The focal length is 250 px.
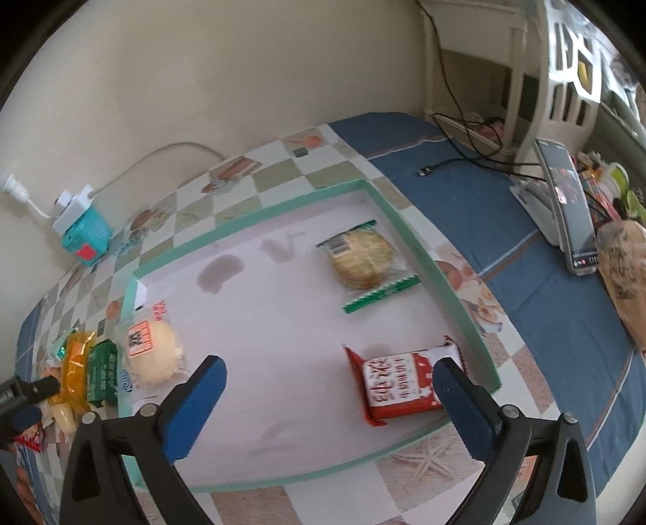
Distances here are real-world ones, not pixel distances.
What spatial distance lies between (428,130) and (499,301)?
13.46 inches

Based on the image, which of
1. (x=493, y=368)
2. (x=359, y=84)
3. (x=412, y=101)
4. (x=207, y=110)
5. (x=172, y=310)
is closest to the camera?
(x=493, y=368)

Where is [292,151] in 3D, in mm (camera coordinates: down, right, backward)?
(-211, -56, -352)

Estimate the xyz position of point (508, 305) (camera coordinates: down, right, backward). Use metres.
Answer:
(0.019, 0.161, -0.178)

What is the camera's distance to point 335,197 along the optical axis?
252 millimetres

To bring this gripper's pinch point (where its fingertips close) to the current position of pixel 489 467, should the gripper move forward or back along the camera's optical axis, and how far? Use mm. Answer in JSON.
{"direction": "back", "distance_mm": 87}

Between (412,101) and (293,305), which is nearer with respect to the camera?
(293,305)

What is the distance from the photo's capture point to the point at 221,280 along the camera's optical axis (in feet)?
0.769

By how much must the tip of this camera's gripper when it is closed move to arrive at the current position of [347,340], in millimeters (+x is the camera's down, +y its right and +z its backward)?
(6, 14, -55)

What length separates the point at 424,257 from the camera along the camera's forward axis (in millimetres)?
188

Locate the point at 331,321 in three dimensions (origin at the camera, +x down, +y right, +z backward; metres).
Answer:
(0.030, 0.003, -0.195)

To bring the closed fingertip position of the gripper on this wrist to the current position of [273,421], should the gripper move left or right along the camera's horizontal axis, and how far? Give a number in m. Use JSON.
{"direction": "left", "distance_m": 0.040}

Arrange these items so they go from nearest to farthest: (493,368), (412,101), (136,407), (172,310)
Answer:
1. (493,368)
2. (136,407)
3. (172,310)
4. (412,101)

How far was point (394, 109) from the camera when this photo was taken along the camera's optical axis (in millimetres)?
428

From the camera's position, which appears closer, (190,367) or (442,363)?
(442,363)

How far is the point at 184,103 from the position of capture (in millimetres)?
274

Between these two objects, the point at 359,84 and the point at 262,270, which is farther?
the point at 359,84

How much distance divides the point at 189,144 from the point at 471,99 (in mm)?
658

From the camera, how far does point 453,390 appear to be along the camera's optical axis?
0.082 metres

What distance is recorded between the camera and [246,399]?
17.0cm

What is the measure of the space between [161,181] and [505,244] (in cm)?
53.5

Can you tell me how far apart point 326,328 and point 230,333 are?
8.4cm

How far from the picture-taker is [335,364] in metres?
0.176

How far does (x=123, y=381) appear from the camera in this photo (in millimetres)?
138

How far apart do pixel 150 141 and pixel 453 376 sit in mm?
493

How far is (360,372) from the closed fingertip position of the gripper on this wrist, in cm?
3.4

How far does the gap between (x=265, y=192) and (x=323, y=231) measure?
120mm
